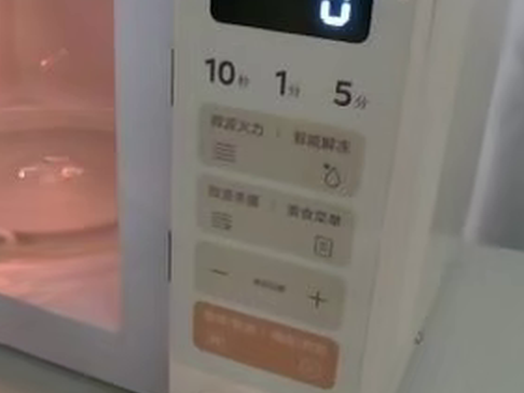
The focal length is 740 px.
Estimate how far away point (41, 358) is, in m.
0.38
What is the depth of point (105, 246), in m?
0.43
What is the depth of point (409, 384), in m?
0.40
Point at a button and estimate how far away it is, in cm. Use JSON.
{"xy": [303, 293], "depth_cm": 27.4}
